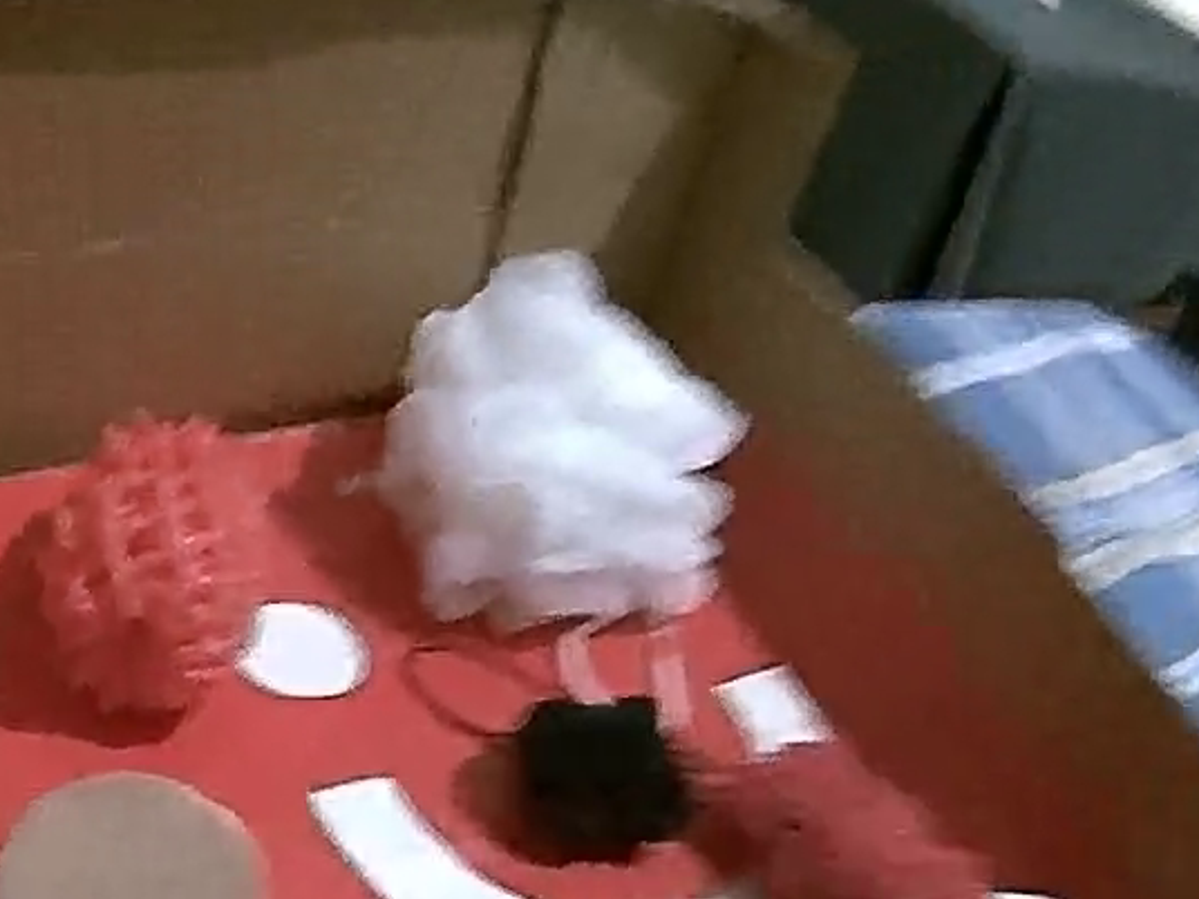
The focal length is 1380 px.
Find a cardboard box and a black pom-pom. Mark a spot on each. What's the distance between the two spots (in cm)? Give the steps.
Cardboard box: pixel (95, 249), depth ≈ 31.7 cm
Black pom-pom: pixel (598, 774), depth ≈ 29.8 cm
Offset in the image plane ≈ 17.0 cm
Depth offset = 31.7 - 29.8 = 1.9 cm
Distance = √(offset in the image plane² + depth offset²) = √(17.0² + 1.9²) = 17.1 cm
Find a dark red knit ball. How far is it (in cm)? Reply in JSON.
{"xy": [855, 875], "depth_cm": 28.7}
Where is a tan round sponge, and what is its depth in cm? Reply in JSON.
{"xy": [128, 891], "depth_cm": 26.8}
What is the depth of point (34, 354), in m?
0.332
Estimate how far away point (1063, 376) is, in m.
0.513
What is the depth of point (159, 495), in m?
0.278
